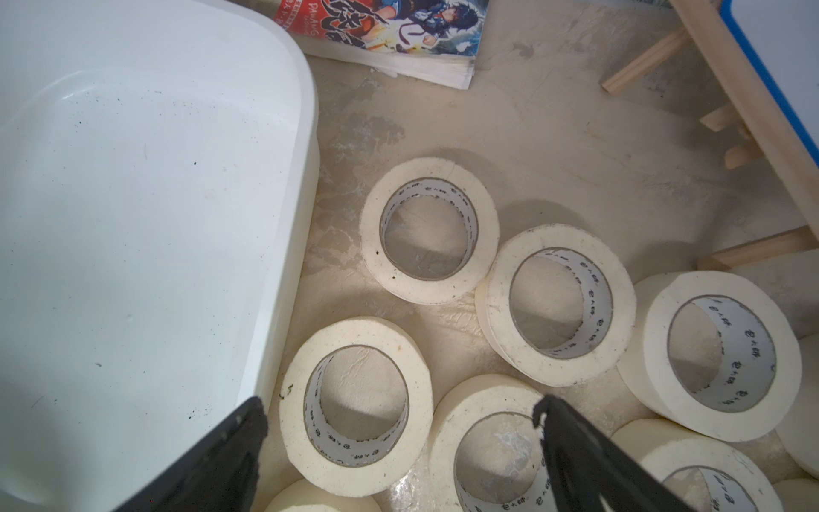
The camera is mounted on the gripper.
Query: What's the approach-axis offset to the masking tape roll at 354,468 from the fingertips? Reply in plain English.
Result: Around 6.0 cm forward.
Query: With 10 cm more along my pointing direction, would I still be short of the comic book?
Result: yes
Query: is the removed roll at 740,406 on the gripper's right side
Result: yes
Query: Give me the side offset to the masking tape roll at 354,468, measured from the fingertips. Reply in plain English.
Result: Best guess: 3.8 cm to the left.
Query: find the forward offset of the removed roll at 740,406 from the fingertips along the approach axis
Reply in plain English.
Result: 8.7 cm ahead.
